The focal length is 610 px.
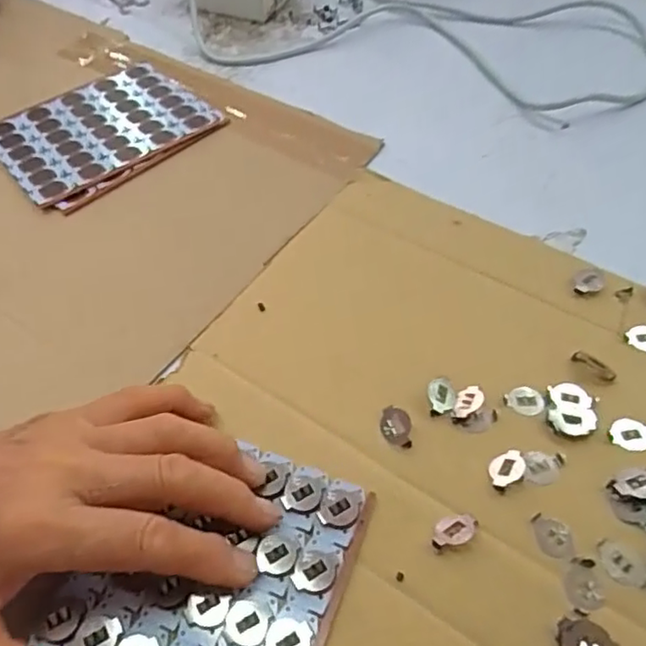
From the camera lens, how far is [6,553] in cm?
21.0

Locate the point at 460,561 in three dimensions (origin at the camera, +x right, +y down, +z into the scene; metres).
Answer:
(0.059, 0.105, 0.275)

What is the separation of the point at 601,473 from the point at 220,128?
0.346 metres

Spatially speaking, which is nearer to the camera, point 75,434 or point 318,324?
point 75,434

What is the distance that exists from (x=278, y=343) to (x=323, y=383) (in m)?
0.037

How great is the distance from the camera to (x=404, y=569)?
10.69 inches

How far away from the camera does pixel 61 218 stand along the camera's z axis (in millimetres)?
401

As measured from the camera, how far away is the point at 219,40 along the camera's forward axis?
56.5 cm

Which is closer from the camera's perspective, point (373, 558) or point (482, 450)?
point (373, 558)

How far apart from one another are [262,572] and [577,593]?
13.4 cm

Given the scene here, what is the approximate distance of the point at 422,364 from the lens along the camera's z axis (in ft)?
1.133

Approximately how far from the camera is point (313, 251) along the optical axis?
1.291 ft

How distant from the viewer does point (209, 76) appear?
0.519 metres

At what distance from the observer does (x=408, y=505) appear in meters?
0.289

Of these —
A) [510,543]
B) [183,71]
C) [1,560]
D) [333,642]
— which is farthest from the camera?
[183,71]

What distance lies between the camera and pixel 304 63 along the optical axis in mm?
554

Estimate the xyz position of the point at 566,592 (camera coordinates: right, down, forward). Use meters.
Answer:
(0.102, 0.114, 0.269)

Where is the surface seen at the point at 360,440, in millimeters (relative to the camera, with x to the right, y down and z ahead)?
(18, 59, 308)

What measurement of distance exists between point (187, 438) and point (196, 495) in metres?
0.025

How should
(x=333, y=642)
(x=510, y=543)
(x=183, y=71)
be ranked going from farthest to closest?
(x=183, y=71), (x=510, y=543), (x=333, y=642)

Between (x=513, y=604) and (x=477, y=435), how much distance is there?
7.8 cm

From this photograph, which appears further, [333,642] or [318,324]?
[318,324]

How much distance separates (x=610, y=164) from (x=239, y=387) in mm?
326
